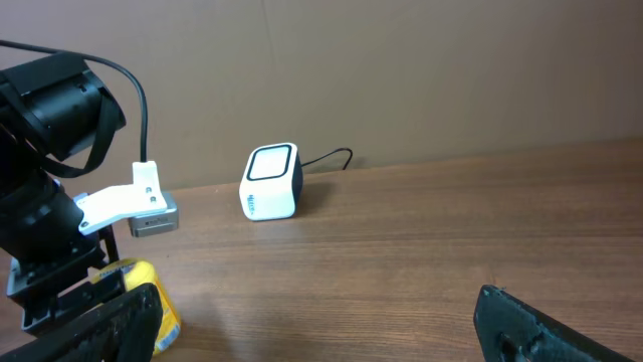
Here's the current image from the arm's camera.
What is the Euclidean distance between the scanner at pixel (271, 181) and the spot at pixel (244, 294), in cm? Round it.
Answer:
19 centimeters
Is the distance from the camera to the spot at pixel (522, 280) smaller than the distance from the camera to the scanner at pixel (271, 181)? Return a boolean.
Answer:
True
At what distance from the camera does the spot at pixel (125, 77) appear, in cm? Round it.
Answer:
67 centimeters
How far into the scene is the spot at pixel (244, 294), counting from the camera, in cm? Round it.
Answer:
39 centimeters
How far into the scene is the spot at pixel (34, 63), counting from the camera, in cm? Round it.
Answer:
24 centimeters
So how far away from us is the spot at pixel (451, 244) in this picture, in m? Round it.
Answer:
0.39 meters
